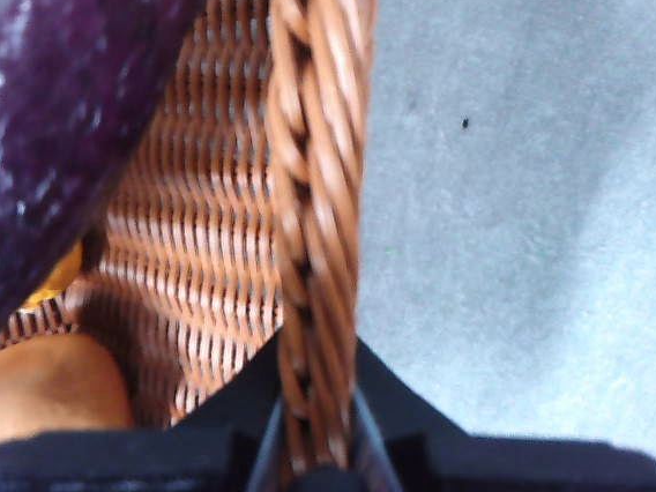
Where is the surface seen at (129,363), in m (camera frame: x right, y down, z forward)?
(-0.073, 0.043, 0.194)

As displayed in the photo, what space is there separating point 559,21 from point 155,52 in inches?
6.80

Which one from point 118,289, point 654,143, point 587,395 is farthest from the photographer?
point 587,395

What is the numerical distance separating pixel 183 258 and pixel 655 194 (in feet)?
0.633

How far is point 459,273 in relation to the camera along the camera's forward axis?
0.825 feet

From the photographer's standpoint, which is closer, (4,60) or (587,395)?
(4,60)

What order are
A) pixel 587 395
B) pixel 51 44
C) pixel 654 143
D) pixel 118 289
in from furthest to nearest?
pixel 587 395 > pixel 654 143 > pixel 118 289 > pixel 51 44

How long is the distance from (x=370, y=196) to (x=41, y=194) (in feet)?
0.530

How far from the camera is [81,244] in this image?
19.9 centimetres

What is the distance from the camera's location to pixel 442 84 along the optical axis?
23.2 centimetres

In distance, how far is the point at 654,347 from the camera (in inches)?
9.25

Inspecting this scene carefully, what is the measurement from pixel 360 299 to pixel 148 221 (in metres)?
0.122

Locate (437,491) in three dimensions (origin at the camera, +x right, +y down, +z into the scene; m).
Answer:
(0.011, 0.025, 0.054)

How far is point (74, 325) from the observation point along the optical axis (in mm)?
207

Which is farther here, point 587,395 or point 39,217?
point 587,395

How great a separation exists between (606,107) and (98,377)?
22.4 centimetres

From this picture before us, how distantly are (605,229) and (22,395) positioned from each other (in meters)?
0.233

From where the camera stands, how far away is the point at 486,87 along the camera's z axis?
0.227 m

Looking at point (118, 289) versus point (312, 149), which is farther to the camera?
point (118, 289)

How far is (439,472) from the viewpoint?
0.054 meters

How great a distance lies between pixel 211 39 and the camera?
161 millimetres

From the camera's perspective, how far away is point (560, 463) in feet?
0.185

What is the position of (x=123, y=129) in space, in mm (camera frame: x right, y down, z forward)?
(-48, -27, 121)
